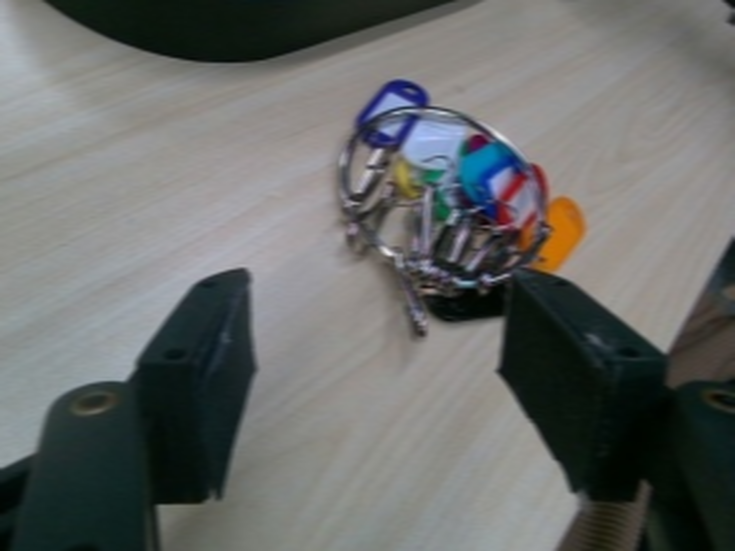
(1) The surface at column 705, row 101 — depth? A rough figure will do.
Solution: 14 inches
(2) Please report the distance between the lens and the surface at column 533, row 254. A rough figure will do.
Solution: 8 inches
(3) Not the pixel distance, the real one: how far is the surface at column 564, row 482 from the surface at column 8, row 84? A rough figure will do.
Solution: 9 inches
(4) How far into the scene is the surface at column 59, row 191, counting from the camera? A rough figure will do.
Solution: 6 inches
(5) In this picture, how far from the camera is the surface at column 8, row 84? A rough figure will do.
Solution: 6 inches
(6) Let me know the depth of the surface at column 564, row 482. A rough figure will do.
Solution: 7 inches
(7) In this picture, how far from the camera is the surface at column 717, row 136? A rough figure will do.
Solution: 13 inches
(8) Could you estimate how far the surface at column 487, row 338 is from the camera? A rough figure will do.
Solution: 7 inches
